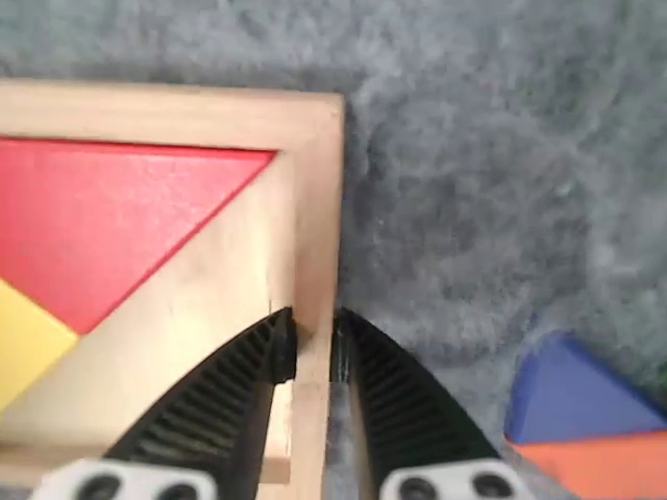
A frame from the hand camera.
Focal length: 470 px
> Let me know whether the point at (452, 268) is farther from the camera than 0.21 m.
No.
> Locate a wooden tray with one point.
(318, 186)
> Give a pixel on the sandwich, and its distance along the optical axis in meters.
Sandwich not found.
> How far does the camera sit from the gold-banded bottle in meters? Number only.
Not in this picture.
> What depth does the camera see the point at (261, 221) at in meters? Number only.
0.113
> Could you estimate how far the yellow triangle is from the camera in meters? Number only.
0.121
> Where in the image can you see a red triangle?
(114, 220)
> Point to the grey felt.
(490, 208)
